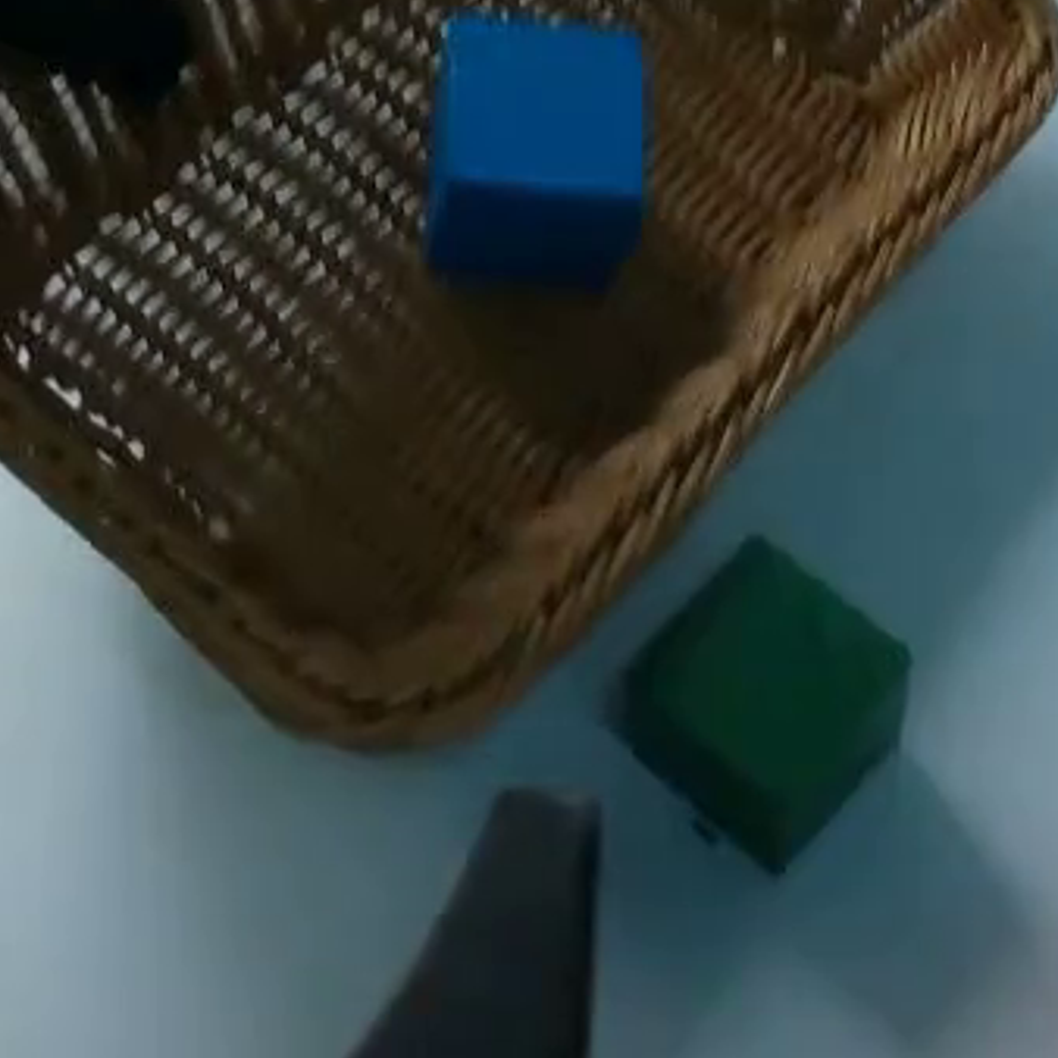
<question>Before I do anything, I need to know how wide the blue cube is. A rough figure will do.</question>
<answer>6 cm</answer>
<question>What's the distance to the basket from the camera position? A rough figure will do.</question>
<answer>52 cm</answer>
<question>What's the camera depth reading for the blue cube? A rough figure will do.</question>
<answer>50 cm</answer>
